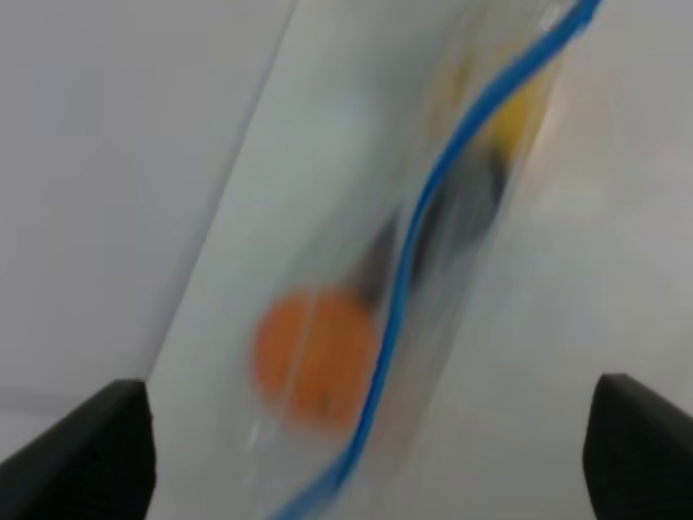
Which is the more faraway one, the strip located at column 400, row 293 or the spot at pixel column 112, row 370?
The spot at pixel column 112, row 370, it's more distant.
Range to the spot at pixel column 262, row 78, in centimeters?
Maybe 61.9 cm.
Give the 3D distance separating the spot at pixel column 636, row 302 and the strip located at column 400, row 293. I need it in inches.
5.8 in or so.
